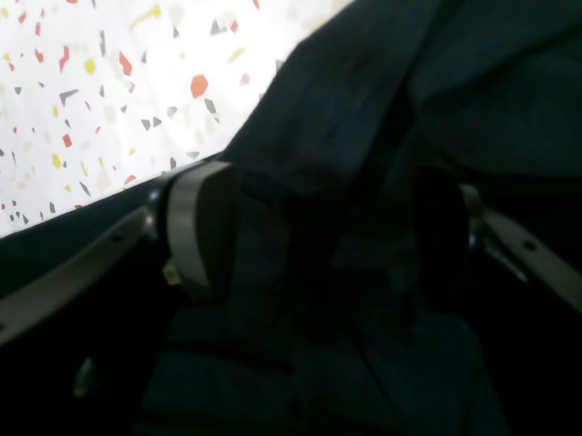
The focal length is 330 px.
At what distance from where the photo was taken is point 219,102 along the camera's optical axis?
193 mm

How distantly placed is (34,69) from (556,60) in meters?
0.337

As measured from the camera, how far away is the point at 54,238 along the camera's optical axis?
294mm

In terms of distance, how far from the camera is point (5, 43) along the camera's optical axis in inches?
11.25

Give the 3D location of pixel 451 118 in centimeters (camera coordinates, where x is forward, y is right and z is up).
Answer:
(10.5, 5.3, 3.3)

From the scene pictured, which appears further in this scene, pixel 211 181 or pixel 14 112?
pixel 14 112

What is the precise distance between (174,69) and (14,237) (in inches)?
9.63

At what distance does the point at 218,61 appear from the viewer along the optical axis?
188 mm

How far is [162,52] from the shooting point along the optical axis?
20.6 centimetres

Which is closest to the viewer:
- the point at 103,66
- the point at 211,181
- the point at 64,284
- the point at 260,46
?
the point at 64,284

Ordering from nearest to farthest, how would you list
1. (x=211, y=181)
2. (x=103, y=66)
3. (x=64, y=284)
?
(x=64, y=284) < (x=211, y=181) < (x=103, y=66)

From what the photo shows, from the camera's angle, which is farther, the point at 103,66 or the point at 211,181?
the point at 103,66

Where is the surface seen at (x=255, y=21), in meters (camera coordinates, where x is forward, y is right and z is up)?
(0.171, -0.018, 0.100)

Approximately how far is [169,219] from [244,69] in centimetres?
12.9

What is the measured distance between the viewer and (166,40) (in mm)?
203

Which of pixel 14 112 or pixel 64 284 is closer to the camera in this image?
pixel 64 284

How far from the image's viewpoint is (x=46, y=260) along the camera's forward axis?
30.3cm

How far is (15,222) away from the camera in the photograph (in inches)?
13.39

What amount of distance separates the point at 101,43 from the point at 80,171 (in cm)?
9.7

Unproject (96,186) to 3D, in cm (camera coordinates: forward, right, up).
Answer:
(26.6, -14.6, 2.4)

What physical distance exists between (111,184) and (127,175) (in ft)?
0.065

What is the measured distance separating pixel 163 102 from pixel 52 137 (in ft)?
0.418

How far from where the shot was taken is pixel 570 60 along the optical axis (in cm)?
8.9
